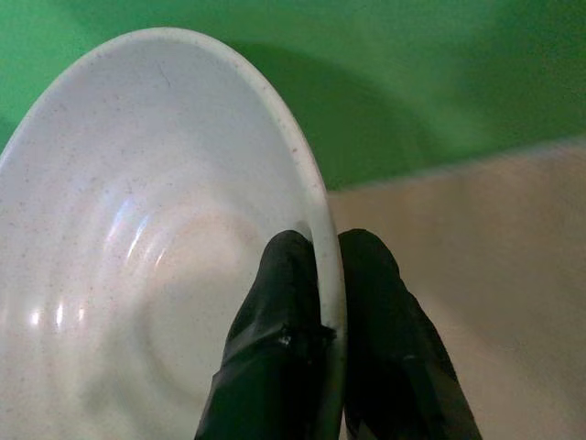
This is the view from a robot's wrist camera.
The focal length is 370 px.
In the comparison between the point at (347,295) and the point at (161,157), the closer to the camera is the point at (347,295).
In the comparison between the point at (145,145) and the point at (254,210), the closer to the camera is the point at (254,210).
In the comparison between the point at (145,124) and the point at (395,273), the closer to the camera is the point at (395,273).
The z-distance from the camera to the point at (300,190) is 7.1 centimetres.
Going straight from the point at (161,157) to the point at (347,295) covers 10.5 centimetres.
The point at (254,210) and the point at (145,145) are 5.6 centimetres apart.
